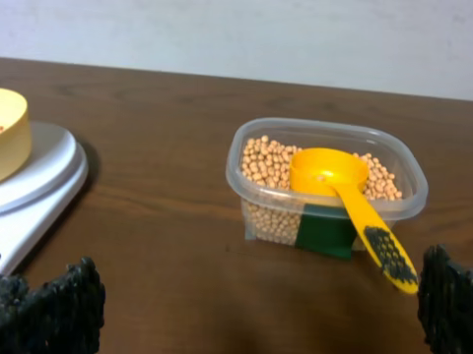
How far forward of the tool tip is the yellow plastic long-handled scoop at [329, 172], along the tool axis, in cm? Return JSON.
=> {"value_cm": 19.7}
Is the yellow plastic long-handled scoop at [329, 172] leftward or rightward of the gripper? Return JSON.
=> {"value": "right"}
